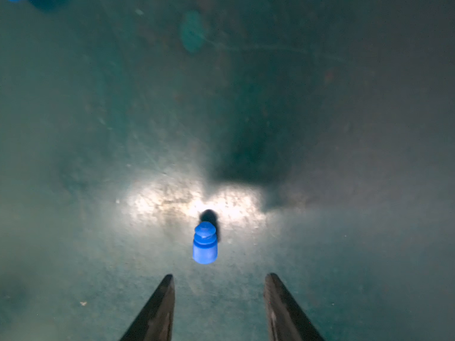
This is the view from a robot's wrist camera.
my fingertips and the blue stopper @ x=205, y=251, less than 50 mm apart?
yes
